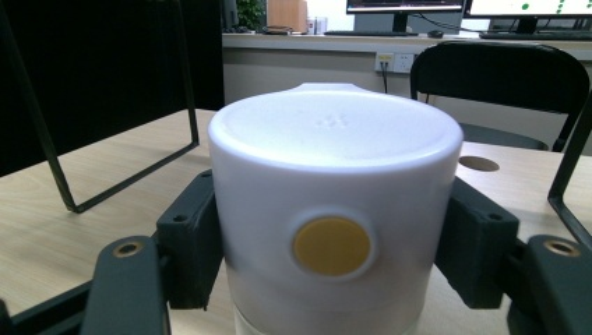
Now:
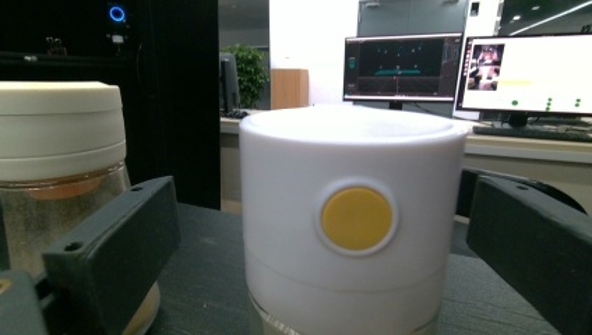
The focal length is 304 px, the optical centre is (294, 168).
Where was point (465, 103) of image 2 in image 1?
[474, 11]
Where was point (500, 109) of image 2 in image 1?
[510, 14]
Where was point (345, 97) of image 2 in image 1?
[348, 9]
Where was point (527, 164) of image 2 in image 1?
hidden
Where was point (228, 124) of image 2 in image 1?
[229, 38]
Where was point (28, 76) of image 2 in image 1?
out of view
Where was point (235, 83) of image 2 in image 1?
[232, 2]
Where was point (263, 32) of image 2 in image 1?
out of view
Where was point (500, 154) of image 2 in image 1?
hidden
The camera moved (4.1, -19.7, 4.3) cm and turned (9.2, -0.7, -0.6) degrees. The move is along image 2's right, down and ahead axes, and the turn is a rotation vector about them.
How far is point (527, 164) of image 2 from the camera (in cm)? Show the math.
In image 1: hidden, so can't triangulate
Estimated depth ≈ 126.6 cm
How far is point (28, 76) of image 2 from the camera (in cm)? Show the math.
In image 1: out of view, so can't triangulate
Estimated depth ≈ 104.4 cm
